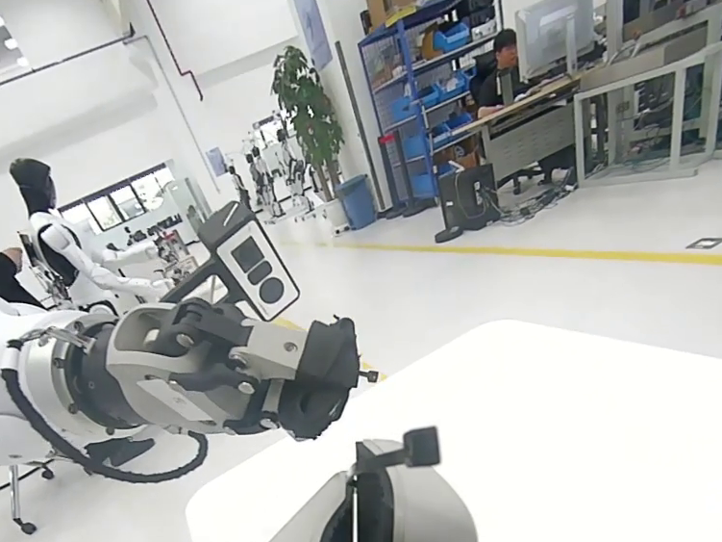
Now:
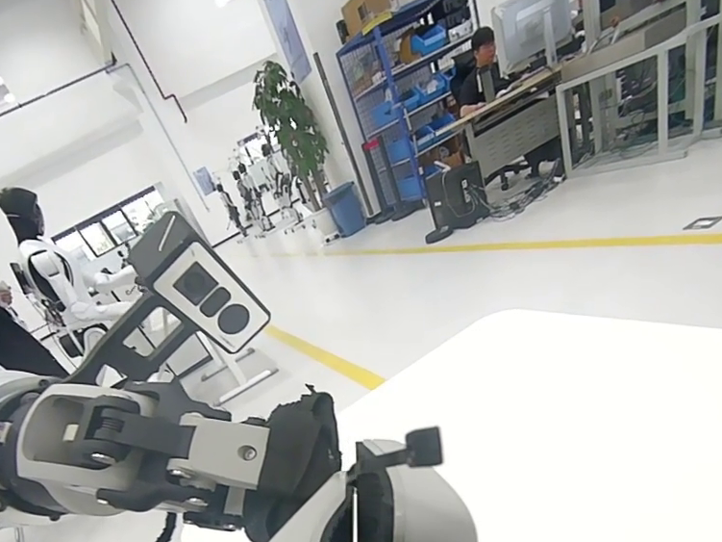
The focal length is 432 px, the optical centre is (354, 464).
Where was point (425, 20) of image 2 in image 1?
[449, 17]
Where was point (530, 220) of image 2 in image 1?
[539, 227]
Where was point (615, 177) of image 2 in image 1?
[626, 190]
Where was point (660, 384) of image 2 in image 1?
[636, 401]
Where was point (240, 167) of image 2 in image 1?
[254, 150]
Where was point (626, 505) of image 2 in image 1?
[594, 506]
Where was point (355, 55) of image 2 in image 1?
[377, 46]
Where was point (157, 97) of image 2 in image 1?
[173, 73]
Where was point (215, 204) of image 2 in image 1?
[226, 186]
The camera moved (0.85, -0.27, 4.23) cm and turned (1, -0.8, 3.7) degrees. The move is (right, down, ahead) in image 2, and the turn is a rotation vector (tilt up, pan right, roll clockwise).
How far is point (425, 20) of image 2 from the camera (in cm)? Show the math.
In image 1: (449, 17)
Lens distortion: small
With the camera's turn undone = (449, 17) rotated by (-1, 0.8, -3.7) degrees = (425, 26)
Parallax in y = 26 - 20 = 6 px, too small to triangulate
Estimated depth ≈ 409.4 cm
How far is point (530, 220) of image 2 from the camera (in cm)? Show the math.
In image 1: (539, 227)
Lens distortion: small
With the camera's turn undone = (539, 227) rotated by (-1, 0.8, -3.7) degrees = (529, 224)
Parallax in y = 224 - 220 = 4 px, too small to triangulate
Estimated depth ≈ 311.3 cm
